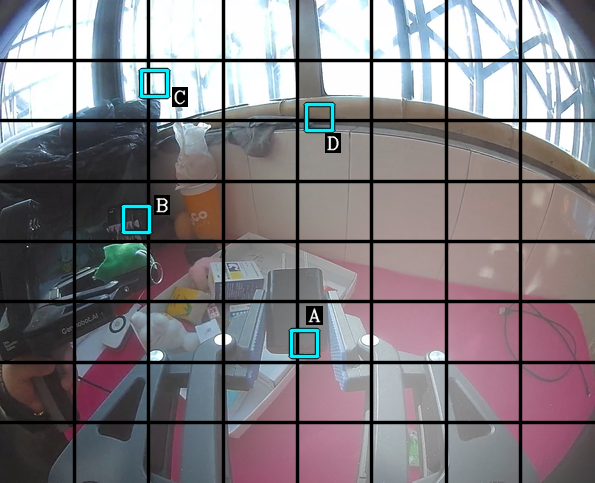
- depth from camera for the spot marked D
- Its depth is about 35.7 cm.
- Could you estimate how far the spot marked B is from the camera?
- Approximately 42.3 cm.
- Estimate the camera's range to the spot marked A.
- I'd say 10.0 cm.
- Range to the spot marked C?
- Roughly 60.7 cm from the viewpoint.
